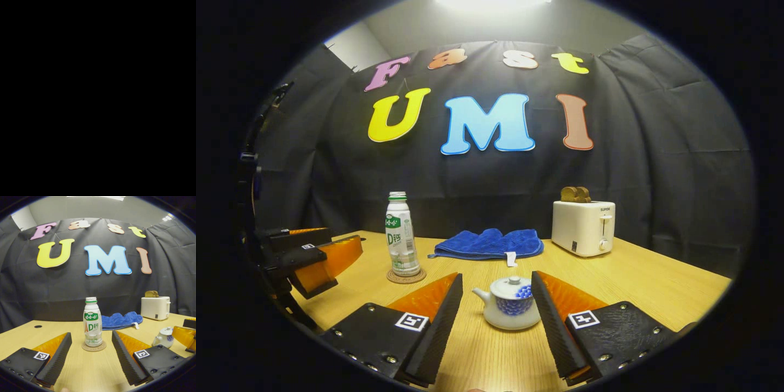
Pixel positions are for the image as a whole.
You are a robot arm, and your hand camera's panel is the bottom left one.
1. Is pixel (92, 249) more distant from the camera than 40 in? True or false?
false
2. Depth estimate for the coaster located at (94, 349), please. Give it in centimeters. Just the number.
24
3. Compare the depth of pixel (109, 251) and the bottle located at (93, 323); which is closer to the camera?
bottle located at (93, 323)
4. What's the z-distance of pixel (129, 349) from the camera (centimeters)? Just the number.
7
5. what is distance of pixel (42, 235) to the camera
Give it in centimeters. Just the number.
50
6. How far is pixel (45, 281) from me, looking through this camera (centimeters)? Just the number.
52
